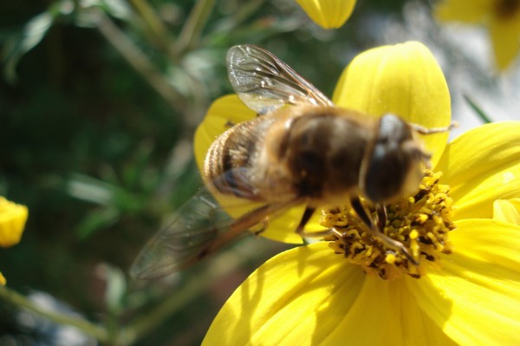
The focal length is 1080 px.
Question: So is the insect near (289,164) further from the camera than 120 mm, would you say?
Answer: No

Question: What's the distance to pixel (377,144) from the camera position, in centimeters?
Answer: Approx. 6.1 cm

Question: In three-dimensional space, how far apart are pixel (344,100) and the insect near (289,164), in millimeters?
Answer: Approx. 16 mm

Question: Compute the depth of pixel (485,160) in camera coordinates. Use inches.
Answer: Approx. 2.9 in

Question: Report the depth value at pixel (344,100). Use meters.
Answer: Approx. 0.076 m

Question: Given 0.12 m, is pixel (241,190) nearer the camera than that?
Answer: Yes

